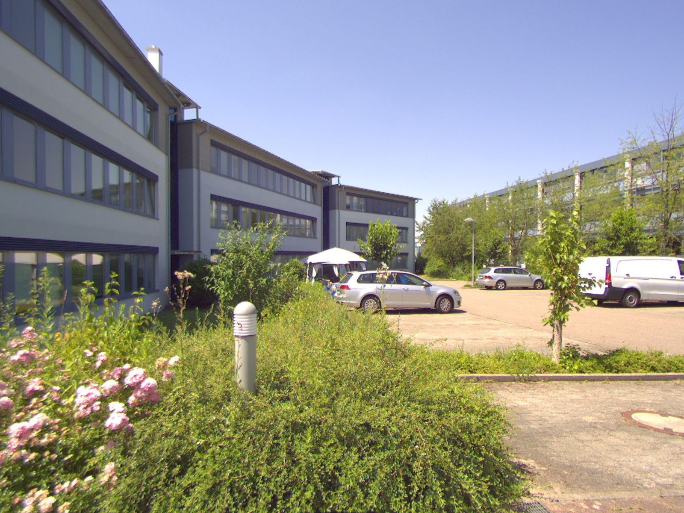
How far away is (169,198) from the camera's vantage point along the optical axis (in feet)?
78.4

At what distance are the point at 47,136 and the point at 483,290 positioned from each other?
20332mm

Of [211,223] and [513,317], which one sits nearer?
[513,317]

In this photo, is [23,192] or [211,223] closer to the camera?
[23,192]

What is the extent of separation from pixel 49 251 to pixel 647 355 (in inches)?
534

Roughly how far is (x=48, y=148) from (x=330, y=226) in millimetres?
34901

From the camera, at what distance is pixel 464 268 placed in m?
42.9

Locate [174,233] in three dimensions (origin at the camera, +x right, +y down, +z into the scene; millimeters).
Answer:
(-9565, -1284, 23836)

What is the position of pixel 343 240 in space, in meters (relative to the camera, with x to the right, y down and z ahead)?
(0.12, -1.71, 46.48)

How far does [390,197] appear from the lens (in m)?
53.0

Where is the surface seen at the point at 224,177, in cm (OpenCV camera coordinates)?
(-755, -489, 2696)

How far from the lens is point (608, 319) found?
38.7ft

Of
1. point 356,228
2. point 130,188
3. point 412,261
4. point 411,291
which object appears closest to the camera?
point 411,291

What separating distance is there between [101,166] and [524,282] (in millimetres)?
24248

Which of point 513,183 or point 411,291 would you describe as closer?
point 411,291

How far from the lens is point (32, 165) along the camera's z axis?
10.8m

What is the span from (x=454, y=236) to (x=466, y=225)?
4.68 metres

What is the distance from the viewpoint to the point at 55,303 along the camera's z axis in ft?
38.2

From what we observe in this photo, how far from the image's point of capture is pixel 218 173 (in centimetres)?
2633

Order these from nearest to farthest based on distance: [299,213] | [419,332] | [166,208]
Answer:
[419,332] → [166,208] → [299,213]

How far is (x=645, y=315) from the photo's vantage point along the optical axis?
12510mm

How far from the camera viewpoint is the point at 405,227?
2192 inches

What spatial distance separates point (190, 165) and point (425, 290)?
1595 cm
